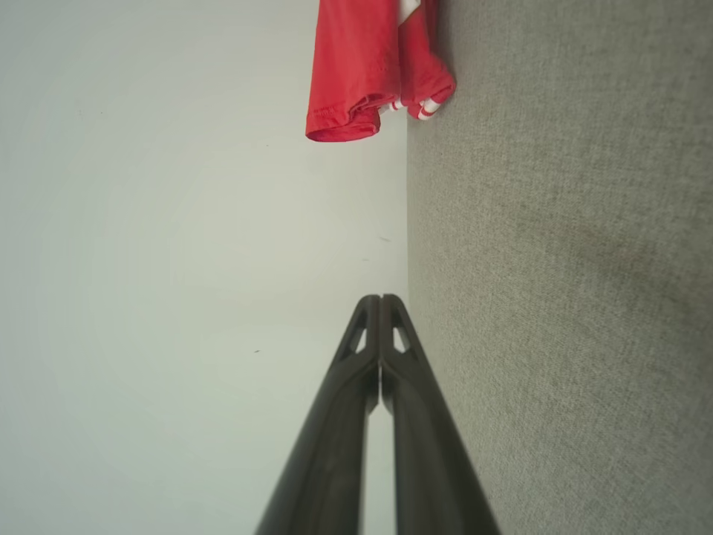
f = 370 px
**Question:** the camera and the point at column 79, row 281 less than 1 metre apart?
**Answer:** yes

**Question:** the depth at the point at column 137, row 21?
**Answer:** It's about 0.428 metres away.

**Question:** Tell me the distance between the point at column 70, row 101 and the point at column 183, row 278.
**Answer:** ~0.260 metres

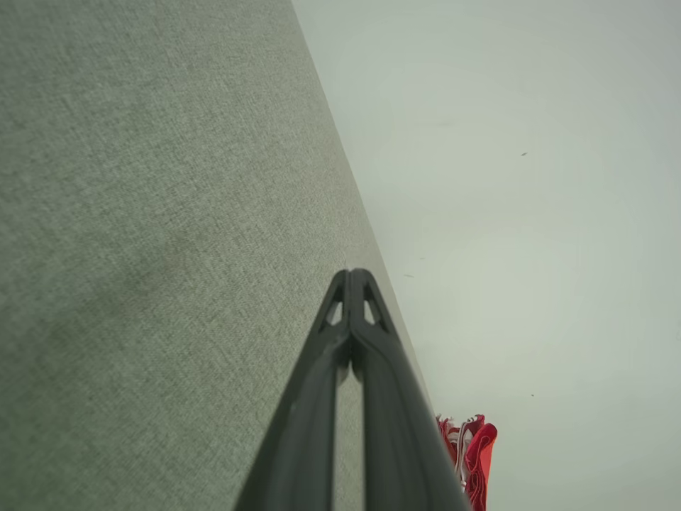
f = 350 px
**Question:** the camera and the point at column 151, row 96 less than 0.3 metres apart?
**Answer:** yes

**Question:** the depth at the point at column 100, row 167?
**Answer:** It's about 0.123 metres away.

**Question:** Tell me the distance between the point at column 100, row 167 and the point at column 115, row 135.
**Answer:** ~0.016 metres

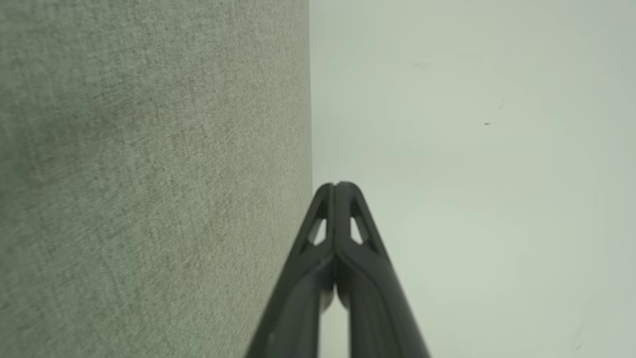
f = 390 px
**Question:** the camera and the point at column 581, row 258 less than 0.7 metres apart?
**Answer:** yes

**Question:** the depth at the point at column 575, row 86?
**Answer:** It's about 0.314 metres away.

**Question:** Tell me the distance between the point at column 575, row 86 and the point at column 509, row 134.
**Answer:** ~0.065 metres

